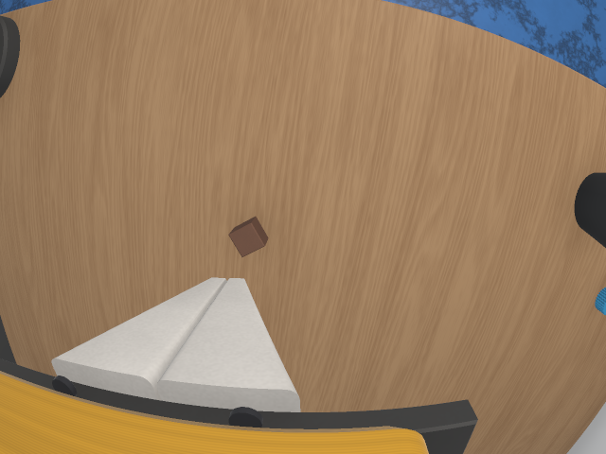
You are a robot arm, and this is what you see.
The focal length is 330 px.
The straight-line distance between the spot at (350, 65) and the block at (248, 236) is 14cm.
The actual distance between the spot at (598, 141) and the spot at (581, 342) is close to 22cm.
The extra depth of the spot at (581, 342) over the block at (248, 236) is 4cm.
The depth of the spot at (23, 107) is 22cm.
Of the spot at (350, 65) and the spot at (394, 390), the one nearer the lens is the spot at (350, 65).
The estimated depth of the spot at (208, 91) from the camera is 22cm.
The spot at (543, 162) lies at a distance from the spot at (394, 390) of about 24cm.
